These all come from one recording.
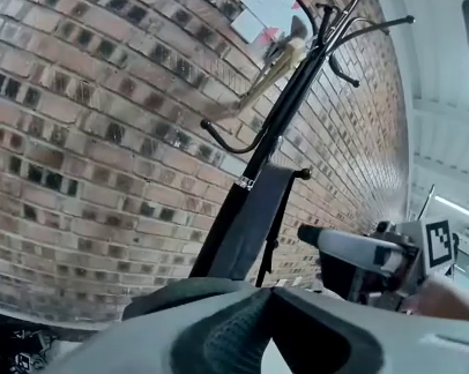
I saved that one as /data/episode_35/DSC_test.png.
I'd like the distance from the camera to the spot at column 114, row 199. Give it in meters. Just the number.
0.496
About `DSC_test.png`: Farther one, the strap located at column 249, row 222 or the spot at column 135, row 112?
spot at column 135, row 112
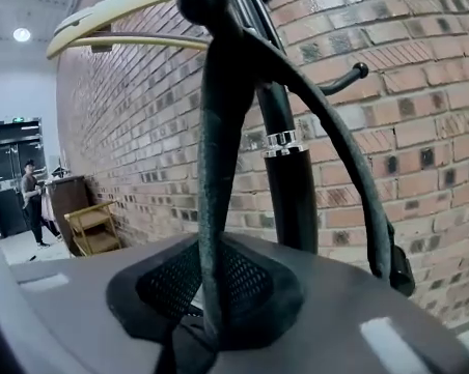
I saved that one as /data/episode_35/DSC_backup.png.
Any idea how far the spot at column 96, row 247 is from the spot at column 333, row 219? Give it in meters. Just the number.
1.613
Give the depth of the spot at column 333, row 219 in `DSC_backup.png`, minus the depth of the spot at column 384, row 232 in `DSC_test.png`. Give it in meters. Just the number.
0.217
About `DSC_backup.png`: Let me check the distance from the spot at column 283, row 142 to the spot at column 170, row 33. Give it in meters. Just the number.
0.678
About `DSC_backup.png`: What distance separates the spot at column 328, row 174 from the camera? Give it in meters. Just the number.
0.361
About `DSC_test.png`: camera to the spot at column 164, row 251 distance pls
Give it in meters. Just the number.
0.625
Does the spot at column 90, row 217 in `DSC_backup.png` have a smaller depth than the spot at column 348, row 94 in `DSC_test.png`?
no
